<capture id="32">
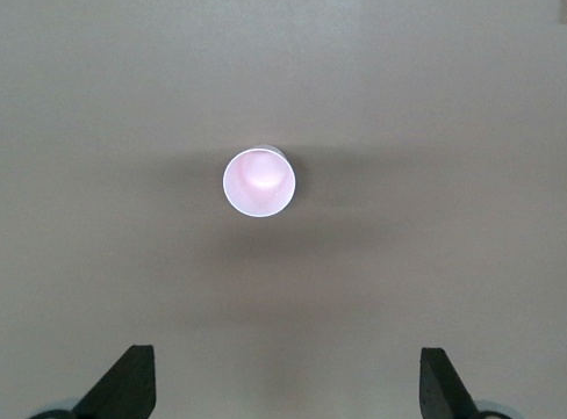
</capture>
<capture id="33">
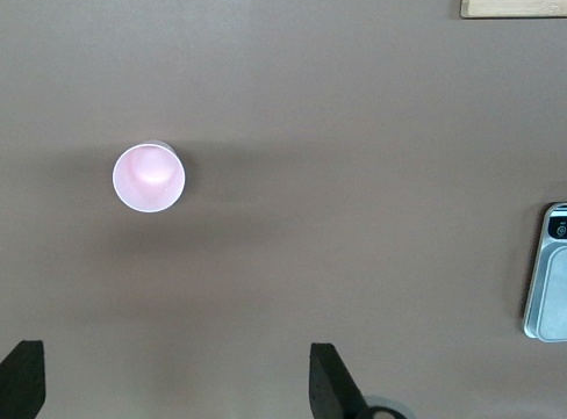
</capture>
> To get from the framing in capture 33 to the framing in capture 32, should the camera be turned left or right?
left
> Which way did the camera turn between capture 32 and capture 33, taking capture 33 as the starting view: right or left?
left
